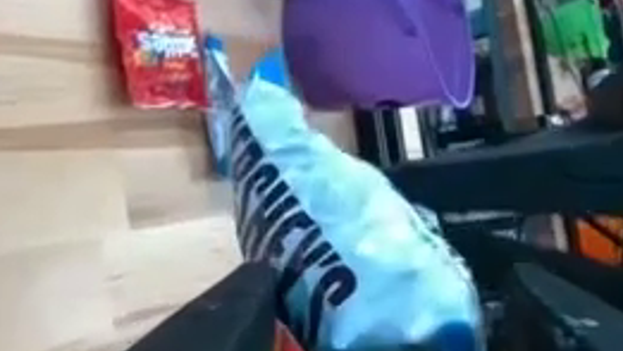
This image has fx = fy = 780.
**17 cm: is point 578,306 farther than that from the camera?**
No.

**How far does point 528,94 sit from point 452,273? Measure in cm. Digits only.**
161.8

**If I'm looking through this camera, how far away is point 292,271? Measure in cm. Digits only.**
10.3

